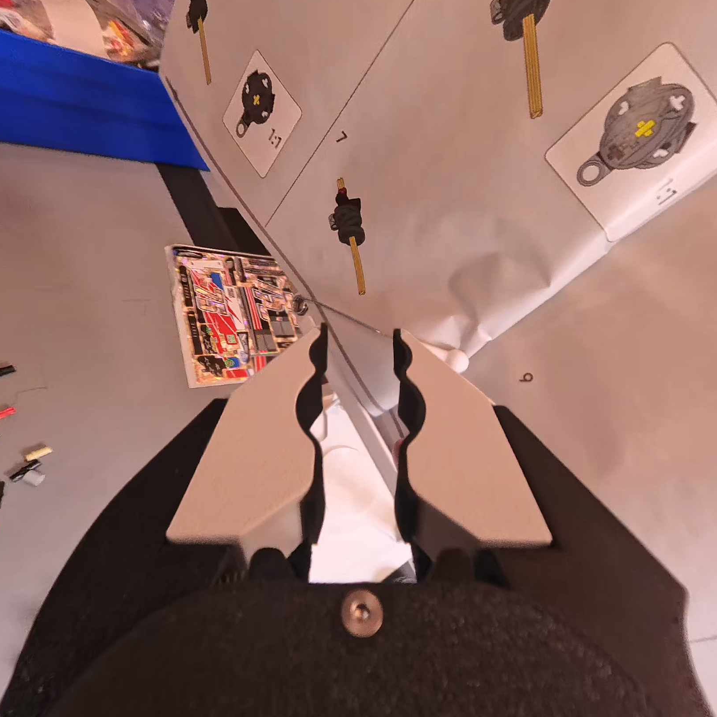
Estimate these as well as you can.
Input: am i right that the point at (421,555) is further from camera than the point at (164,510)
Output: Yes.
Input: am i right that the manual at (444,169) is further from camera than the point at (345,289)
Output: No.
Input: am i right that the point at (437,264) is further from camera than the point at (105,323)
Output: No.
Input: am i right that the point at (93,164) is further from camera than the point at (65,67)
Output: Yes.
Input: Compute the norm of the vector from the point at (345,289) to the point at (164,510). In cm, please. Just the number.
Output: 12.9
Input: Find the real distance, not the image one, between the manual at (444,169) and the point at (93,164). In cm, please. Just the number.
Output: 41.6
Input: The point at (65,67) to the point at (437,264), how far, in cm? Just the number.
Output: 38.3
